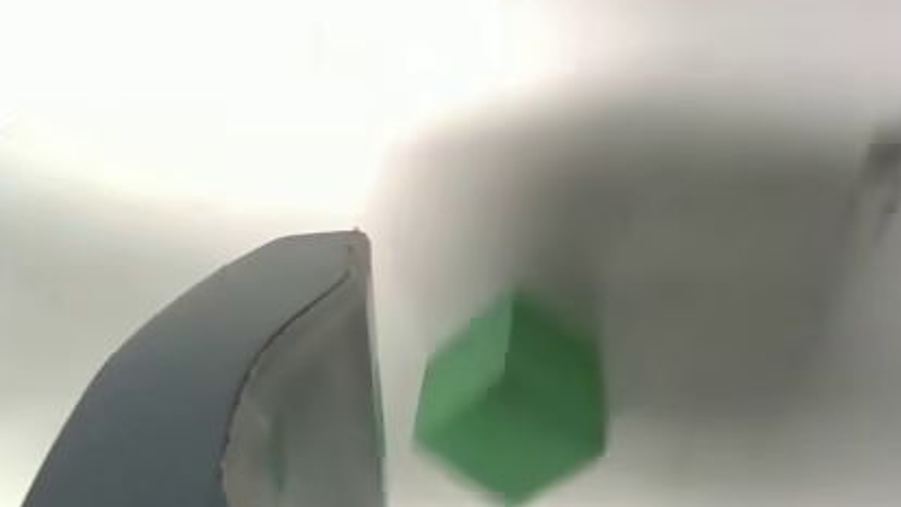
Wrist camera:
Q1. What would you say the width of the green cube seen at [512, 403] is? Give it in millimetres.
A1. About 59 mm.

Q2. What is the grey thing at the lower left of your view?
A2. A gripper finger

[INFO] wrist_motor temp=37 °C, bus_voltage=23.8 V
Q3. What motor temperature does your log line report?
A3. 37 °C

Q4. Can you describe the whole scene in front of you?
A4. A green cube sits on a pale, blurry surface, with a grey gripper finger to its left. Bright light washes out the upper left, and a soft dark shadow covers much of the right side.

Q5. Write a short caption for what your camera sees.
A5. Gripper finger beside a green cube

